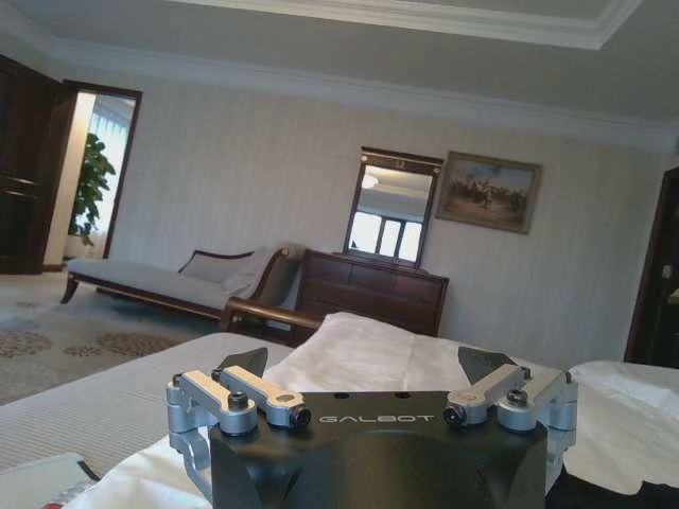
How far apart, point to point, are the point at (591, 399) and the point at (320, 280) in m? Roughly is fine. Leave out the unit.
2.4
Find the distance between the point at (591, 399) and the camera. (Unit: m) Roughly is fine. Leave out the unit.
1.1
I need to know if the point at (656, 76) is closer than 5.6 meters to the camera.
Yes
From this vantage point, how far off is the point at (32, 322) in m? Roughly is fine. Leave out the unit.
2.7
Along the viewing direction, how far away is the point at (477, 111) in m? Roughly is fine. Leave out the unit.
3.6
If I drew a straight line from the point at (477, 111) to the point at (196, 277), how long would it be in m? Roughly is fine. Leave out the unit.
2.9
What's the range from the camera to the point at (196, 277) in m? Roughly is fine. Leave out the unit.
3.8
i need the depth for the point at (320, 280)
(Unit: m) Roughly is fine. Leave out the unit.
3.3
